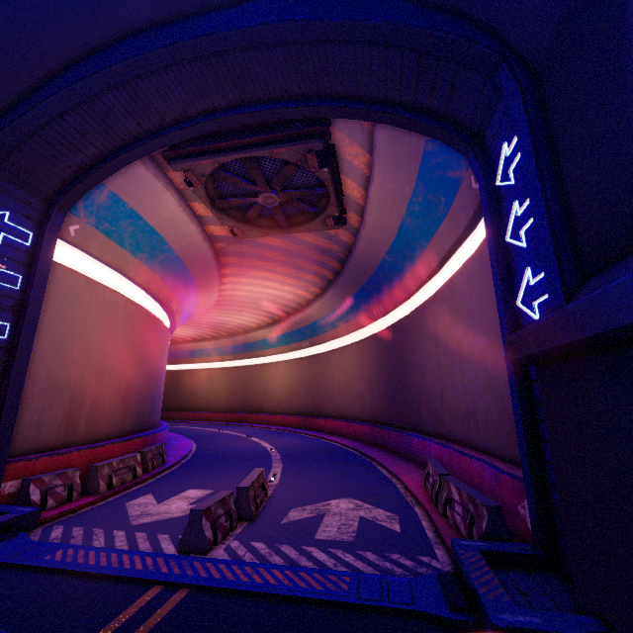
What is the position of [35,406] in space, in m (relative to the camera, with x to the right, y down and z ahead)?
(-9.03, 2.87, 10.16)

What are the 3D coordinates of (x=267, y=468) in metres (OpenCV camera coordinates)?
(-2.26, 7.02, 14.63)

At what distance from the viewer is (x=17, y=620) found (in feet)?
14.9

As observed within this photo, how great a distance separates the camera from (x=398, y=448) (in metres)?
17.3

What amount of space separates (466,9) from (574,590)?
1015cm

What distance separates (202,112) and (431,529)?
43.3 ft

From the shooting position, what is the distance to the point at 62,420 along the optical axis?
11141mm

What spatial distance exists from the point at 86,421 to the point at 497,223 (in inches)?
599

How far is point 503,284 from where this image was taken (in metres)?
6.78

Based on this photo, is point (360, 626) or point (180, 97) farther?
point (180, 97)

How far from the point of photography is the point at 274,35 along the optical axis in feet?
24.0

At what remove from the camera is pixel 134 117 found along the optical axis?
9.41 meters

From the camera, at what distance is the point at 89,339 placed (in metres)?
12.4

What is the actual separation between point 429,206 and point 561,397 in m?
8.93

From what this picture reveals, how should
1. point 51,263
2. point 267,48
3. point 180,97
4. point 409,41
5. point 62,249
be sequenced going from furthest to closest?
point 62,249 → point 51,263 → point 180,97 → point 267,48 → point 409,41

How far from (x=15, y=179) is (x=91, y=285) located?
435 centimetres

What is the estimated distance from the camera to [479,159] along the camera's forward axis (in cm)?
761

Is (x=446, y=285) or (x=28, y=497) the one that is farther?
(x=446, y=285)

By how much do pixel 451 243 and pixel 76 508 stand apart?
14.5m

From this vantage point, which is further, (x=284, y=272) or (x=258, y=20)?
(x=284, y=272)

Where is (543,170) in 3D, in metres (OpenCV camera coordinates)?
(3.63, -2.33, 5.06)

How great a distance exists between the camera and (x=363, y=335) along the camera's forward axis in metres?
25.8

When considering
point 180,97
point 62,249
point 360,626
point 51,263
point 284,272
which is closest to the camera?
point 360,626
